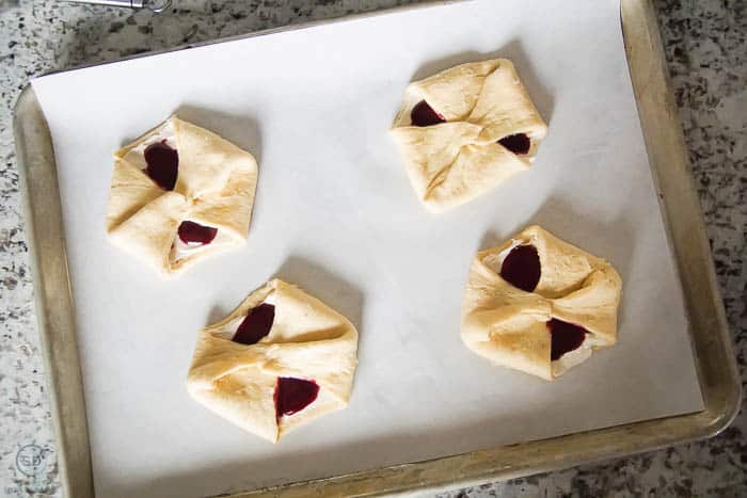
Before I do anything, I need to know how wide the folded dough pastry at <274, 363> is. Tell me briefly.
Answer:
The folded dough pastry at <274, 363>: about 10.4 centimeters.
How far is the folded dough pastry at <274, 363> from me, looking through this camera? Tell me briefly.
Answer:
That's 69.5 centimeters.
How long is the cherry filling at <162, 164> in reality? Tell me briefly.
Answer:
Looks like 3.0 centimeters.
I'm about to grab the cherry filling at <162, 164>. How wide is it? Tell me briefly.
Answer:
I'd put it at 2.1 centimeters.
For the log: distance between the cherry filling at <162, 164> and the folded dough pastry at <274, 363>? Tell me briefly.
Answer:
I'd say 14.4 centimeters.
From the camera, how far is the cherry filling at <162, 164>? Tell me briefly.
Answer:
It's about 73.0 centimeters away.
